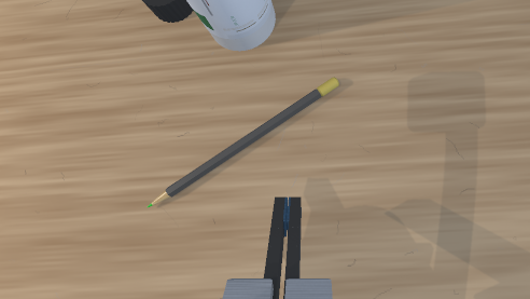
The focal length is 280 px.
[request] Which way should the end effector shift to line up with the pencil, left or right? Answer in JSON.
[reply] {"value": "left"}
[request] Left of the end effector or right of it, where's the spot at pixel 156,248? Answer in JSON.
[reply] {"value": "left"}
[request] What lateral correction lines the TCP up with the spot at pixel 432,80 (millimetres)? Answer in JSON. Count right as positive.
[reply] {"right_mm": 92}
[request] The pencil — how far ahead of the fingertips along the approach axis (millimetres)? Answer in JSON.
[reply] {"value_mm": 52}
